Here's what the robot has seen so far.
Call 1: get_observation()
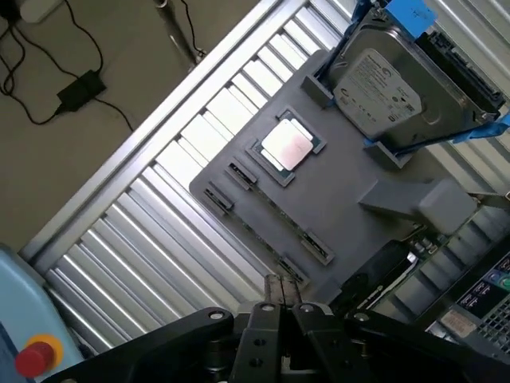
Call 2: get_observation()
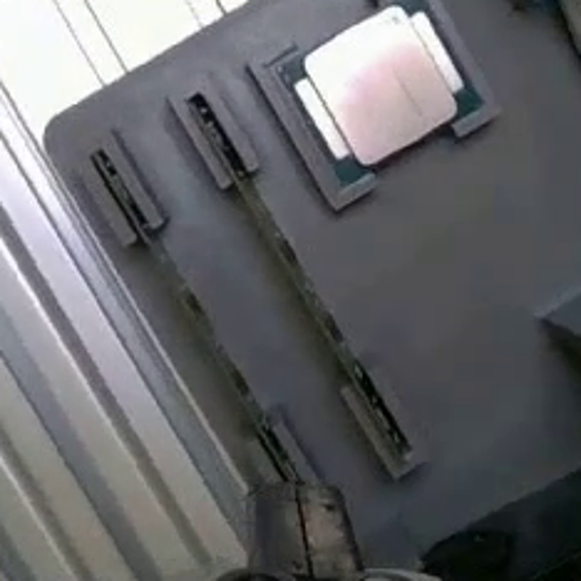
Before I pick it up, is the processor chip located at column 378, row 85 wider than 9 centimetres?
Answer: Nope.
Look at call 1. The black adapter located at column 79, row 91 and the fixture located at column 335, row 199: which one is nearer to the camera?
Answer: The fixture.
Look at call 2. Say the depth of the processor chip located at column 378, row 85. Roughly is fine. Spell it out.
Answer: Thirty-two centimetres.
